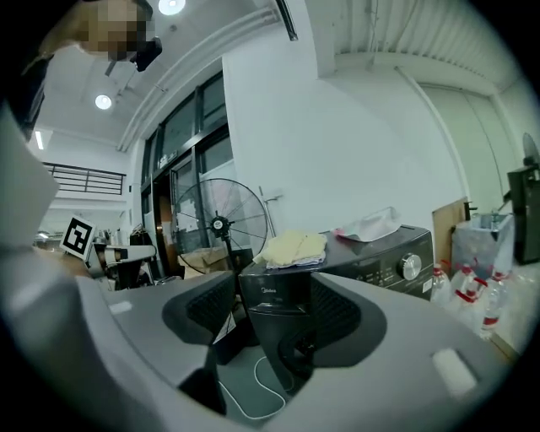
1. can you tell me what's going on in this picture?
a gripper's grey and black jaws are in front of a dark appliance with a yellow cloth on top, in a white-walled room with a large fan, tall dark-framed windows and some plastic bottles on the right.
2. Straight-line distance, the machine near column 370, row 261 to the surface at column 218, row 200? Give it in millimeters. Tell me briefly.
Looks like 1068 mm.
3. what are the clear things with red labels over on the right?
they look like plastic bottles.
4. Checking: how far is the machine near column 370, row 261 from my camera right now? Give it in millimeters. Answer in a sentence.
It's roughly 245 mm from the lens.
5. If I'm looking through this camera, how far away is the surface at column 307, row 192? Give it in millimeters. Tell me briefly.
Roughly 1032 mm.
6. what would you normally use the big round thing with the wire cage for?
it's a fan, normally used to blow air around and cool people down.
